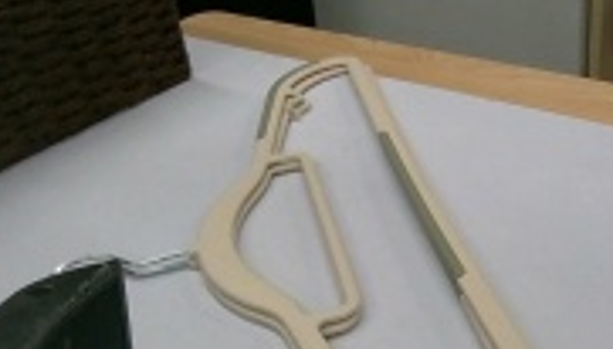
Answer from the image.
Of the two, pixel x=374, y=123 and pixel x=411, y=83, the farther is pixel x=411, y=83.
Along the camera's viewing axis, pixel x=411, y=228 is 14.9 in out.
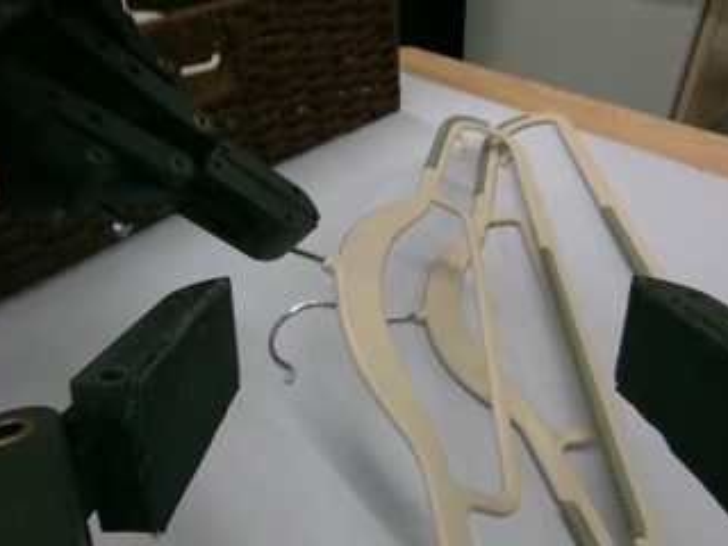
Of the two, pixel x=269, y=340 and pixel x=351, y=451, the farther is pixel x=269, y=340.
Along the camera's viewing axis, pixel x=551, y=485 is 7.3 in out.
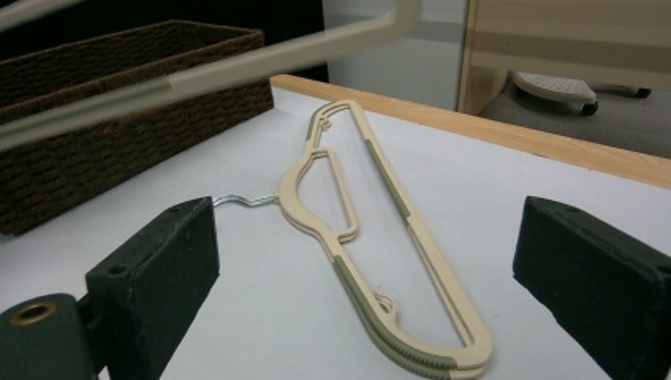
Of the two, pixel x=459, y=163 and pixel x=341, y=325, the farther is pixel x=459, y=163.
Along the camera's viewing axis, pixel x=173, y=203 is 15.1 in out.
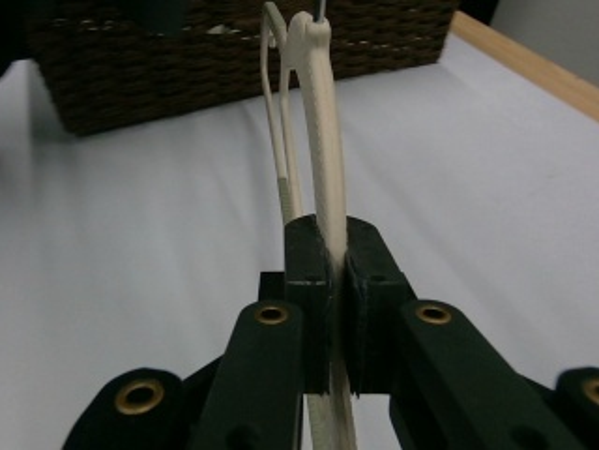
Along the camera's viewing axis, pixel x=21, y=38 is 10.7 in out.
